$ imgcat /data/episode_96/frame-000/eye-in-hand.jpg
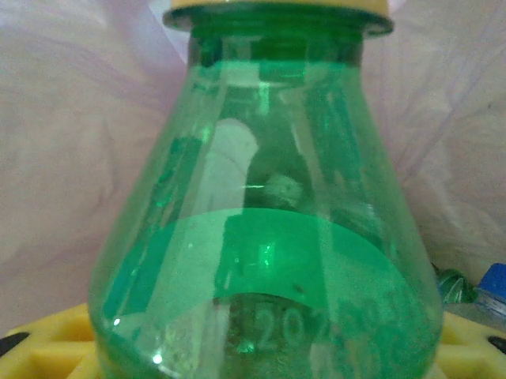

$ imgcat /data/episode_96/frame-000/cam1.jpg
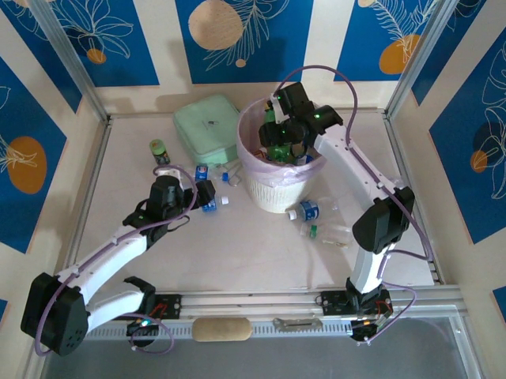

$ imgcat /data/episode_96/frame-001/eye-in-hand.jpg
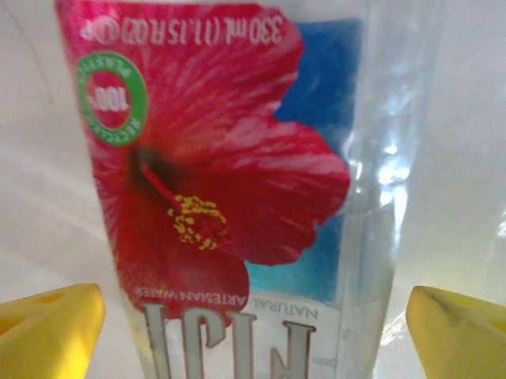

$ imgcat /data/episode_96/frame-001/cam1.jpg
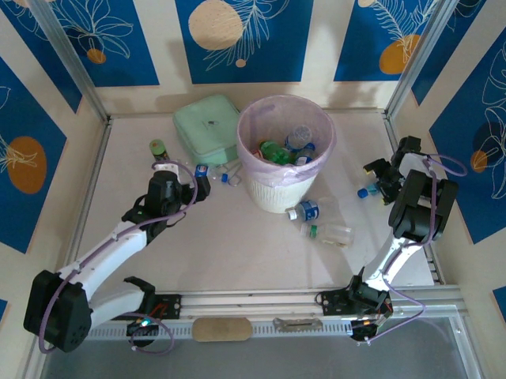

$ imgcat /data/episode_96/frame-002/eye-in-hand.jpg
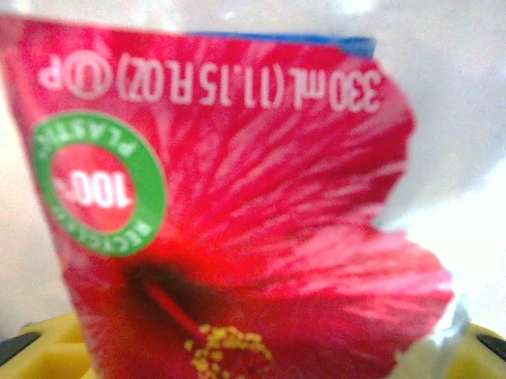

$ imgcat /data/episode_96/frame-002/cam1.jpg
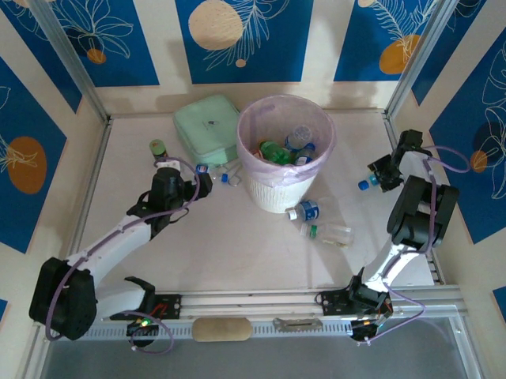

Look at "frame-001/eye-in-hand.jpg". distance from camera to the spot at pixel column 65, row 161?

The spot at pixel column 65, row 161 has a depth from the camera of 12.7 cm.

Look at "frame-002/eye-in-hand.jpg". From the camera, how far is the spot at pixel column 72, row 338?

The z-distance from the camera to the spot at pixel column 72, row 338 is 6.4 cm.

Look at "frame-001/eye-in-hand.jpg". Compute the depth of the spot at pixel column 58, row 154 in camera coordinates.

The spot at pixel column 58, row 154 is at a depth of 12.7 cm.

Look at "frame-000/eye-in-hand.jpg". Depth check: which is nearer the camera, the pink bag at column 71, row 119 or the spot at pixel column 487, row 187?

Of the spot at pixel column 487, row 187 and the pink bag at column 71, row 119, the one nearer the lens is the pink bag at column 71, row 119.

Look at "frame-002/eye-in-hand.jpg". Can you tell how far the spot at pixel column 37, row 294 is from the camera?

The distance from the camera to the spot at pixel column 37, row 294 is 34.8 cm.

